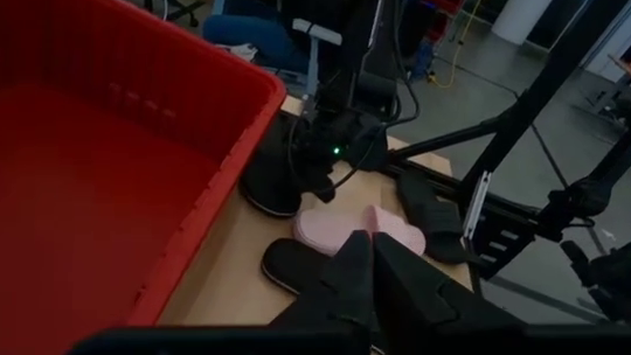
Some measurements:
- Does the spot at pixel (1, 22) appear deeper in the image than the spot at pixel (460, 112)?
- no
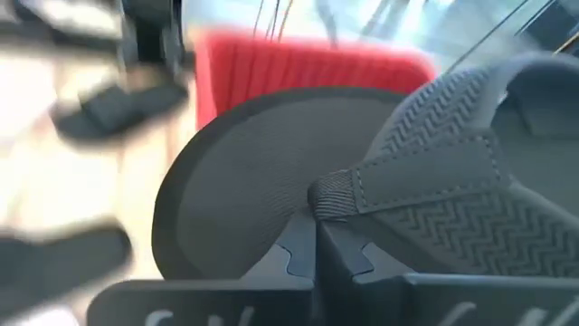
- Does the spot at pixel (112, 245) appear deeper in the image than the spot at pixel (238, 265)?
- yes
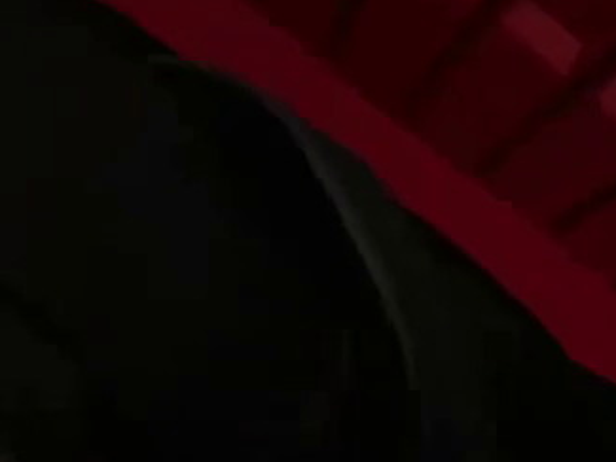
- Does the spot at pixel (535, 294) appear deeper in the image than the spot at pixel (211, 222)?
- yes
